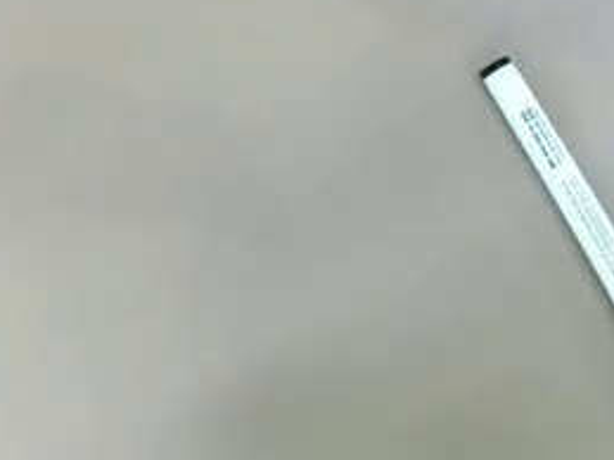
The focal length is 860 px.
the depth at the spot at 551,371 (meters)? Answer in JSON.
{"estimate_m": 0.250}
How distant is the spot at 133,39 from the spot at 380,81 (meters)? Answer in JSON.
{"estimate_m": 0.079}
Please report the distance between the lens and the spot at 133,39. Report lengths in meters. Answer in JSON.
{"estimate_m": 0.263}
